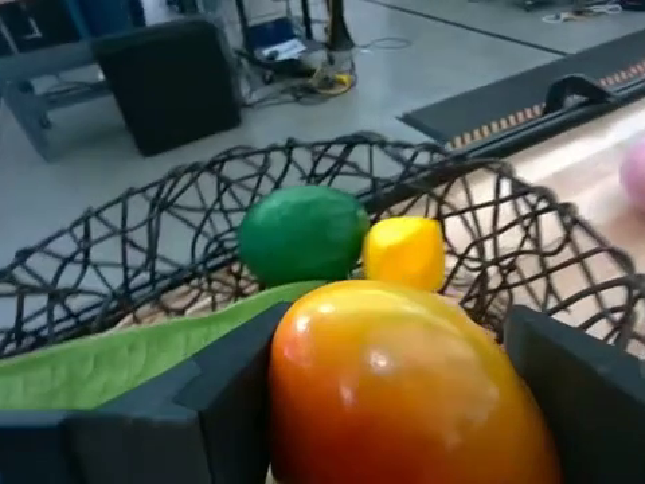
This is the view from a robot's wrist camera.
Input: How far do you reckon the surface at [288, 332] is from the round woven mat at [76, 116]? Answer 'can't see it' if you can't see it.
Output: can't see it
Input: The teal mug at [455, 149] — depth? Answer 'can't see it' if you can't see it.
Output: can't see it
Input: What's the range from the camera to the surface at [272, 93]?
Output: 302 cm.
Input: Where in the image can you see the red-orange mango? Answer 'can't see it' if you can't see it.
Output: [391, 390]
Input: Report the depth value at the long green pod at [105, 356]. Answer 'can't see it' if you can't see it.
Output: 19 cm.
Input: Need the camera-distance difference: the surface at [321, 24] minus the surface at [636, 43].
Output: 67 cm.
